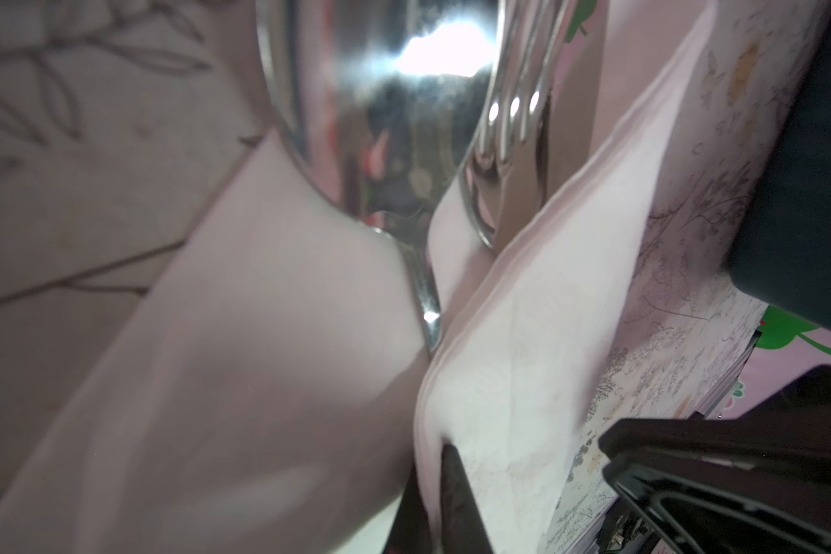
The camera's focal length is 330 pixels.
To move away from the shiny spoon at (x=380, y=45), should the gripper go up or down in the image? down
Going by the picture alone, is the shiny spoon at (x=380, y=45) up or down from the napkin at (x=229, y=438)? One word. up
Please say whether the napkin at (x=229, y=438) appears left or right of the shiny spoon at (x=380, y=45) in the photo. left
